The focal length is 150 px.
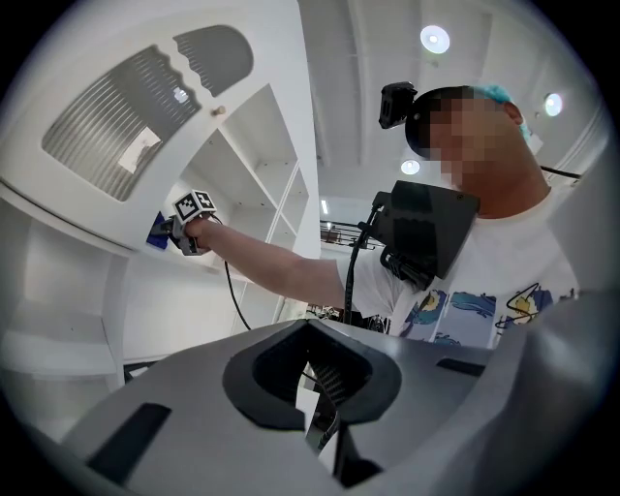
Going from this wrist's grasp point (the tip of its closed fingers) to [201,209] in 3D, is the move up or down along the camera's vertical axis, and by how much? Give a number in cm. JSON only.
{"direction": "up", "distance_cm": 14.6}

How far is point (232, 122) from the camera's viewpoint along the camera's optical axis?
0.509 meters

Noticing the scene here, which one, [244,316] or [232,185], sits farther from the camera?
[244,316]

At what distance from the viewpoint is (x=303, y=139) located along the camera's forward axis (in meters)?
1.290

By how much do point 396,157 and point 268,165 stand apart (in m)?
5.162

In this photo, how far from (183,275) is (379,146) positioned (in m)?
5.562

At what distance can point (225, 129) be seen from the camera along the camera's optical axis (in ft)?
1.599

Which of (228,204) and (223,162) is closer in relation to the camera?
(223,162)

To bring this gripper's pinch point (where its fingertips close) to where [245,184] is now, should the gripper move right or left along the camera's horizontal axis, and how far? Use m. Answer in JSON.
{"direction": "left", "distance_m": 0.234}

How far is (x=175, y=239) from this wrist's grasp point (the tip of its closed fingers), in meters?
0.443

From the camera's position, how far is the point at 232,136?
1.771ft

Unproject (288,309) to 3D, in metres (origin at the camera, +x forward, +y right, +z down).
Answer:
(1.528, -0.220, 0.680)

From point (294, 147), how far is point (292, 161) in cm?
7.8

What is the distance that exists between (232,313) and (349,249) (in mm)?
4490

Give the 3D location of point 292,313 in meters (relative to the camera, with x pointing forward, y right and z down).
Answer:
(1.637, -0.191, 0.777)

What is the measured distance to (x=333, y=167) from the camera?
5308 mm

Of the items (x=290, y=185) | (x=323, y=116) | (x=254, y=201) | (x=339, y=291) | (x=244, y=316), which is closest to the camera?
(x=339, y=291)

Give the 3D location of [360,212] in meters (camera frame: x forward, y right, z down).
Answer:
(5.497, 2.075, -1.393)

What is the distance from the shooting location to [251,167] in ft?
2.338

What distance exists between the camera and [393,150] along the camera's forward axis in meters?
3.789

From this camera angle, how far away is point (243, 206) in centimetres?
65.5

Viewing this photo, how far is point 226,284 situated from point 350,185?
557.3cm

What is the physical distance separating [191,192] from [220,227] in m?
0.116

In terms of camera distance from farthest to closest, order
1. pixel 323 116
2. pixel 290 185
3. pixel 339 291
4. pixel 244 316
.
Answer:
pixel 323 116 → pixel 244 316 → pixel 290 185 → pixel 339 291

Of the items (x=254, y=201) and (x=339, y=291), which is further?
(x=254, y=201)

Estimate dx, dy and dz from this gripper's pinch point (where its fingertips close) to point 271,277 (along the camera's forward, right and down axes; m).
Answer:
(0.225, -0.094, 0.017)

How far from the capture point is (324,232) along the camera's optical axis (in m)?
5.497
